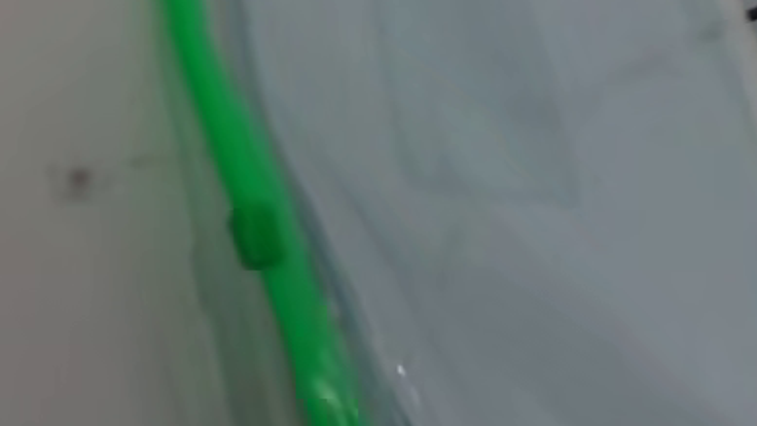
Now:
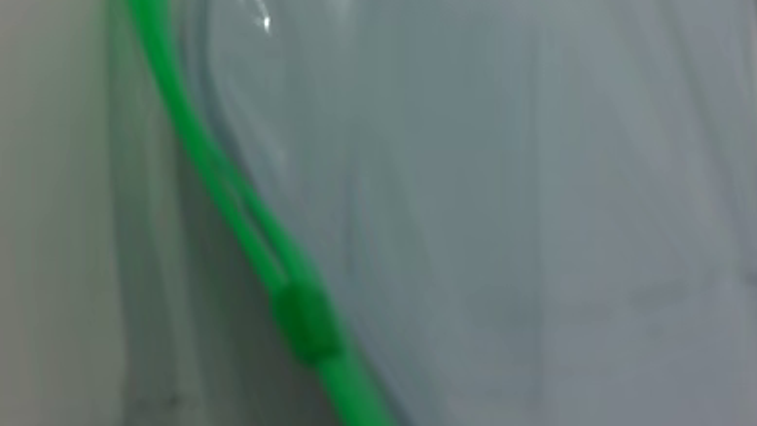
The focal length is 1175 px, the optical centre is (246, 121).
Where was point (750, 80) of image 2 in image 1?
out of view
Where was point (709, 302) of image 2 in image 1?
[670, 46]
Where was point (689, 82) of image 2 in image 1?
out of view
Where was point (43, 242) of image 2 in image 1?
out of view
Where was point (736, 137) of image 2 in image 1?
out of view
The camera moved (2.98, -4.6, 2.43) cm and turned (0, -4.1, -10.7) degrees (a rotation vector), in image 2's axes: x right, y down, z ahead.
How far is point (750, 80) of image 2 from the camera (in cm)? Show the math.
In image 1: out of view, so can't triangulate
Depth ≈ 37.3 cm
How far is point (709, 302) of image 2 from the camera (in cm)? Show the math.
In image 1: (670, 46)
Lens distortion: small
Without the rotation = (670, 46) rotated by (0, 4.1, 10.7) degrees = (774, 134)
Parallax in y = 134 − 302 = -168 px
Pixels from centre = 134 − 121 = 13 px
Depth = (focal length × move down − pixels from centre × move ahead) ÷ parallax = (1175 × (-4.6) − 13 × 2.43) ÷ (-168) = (-5405 − 31.59) ÷ (-168) = -5436.59 ÷ (-168) = 32.4 cm
